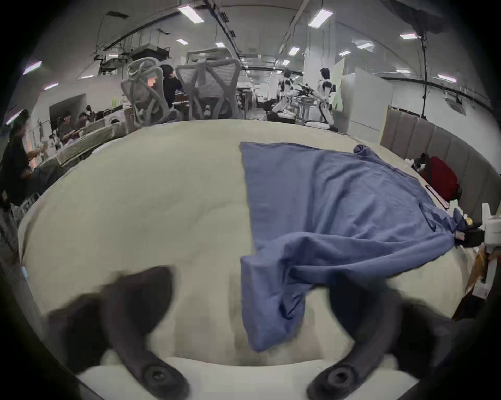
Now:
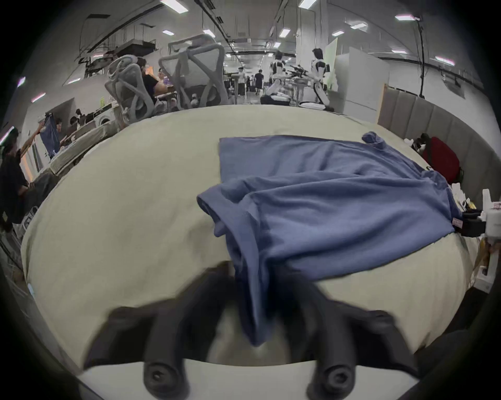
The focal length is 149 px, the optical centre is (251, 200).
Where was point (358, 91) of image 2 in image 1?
[362, 112]
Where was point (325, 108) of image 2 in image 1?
[329, 128]
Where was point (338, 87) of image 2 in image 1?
[342, 107]
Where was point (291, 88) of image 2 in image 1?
[297, 106]
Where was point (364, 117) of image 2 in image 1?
[368, 137]
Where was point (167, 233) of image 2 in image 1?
[193, 232]
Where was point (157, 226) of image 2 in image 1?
[183, 225]
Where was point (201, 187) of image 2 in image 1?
[223, 194]
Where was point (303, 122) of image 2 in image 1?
[311, 141]
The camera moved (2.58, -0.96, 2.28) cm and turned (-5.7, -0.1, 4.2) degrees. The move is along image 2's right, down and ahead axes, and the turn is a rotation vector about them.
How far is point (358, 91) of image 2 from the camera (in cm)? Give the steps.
Same point in image 1: (362, 112)
Lens distortion: too large to triangulate
Depth by eye: about 189.9 cm
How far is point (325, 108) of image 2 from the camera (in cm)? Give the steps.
Same point in image 1: (329, 128)
Lens distortion: too large to triangulate
Depth by eye: about 225.2 cm
